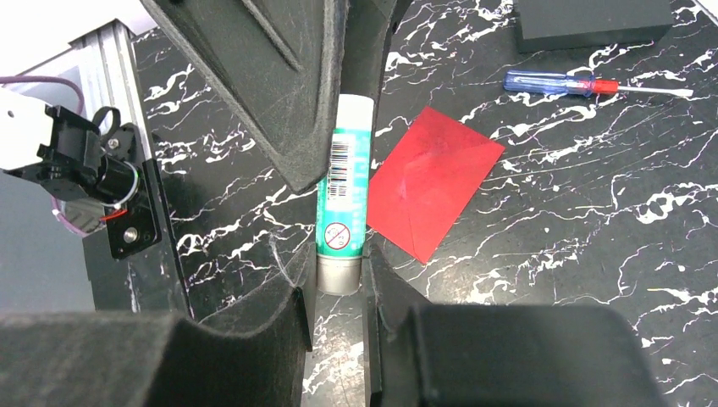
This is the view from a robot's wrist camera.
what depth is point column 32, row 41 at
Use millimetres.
590 mm.
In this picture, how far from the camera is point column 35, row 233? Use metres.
0.526 m.
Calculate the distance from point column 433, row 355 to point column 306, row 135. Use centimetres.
8.9 cm.
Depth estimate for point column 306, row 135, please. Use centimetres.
11.0 cm.
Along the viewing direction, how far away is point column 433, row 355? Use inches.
1.2 in.
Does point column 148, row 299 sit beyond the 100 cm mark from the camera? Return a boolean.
False
